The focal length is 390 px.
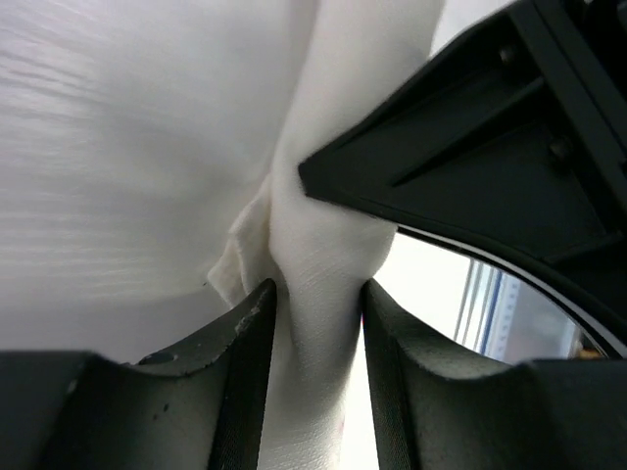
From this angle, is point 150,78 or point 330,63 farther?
point 330,63

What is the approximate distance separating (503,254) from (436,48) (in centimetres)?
15.1

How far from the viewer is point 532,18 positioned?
89 millimetres

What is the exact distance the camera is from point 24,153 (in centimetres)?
8.7

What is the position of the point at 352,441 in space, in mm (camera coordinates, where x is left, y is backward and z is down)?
(-19, -219, 118)

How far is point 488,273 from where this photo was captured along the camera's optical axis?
0.326m

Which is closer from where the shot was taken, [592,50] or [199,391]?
[199,391]

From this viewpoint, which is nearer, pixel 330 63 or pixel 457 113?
pixel 457 113

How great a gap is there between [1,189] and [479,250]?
0.374 feet

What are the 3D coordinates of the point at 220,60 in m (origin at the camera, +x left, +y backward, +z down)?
(0.030, -0.117, -0.054)

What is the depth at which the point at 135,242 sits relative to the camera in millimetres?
109

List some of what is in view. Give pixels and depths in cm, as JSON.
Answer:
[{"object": "white cloth", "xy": [318, 295], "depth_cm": 13.1}]

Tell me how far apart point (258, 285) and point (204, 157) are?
0.157 ft

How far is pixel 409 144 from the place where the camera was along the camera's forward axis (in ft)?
0.367

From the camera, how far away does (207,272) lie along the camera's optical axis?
5.05 inches

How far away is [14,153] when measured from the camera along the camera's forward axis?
86 mm

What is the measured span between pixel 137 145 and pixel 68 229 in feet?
0.093

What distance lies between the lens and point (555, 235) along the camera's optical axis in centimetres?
9.1
